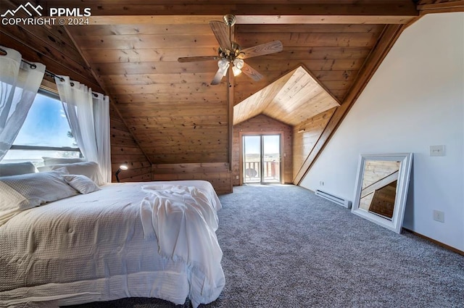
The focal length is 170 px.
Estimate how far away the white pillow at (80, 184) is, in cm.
179.3
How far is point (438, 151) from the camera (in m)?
2.00
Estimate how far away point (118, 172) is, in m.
2.86
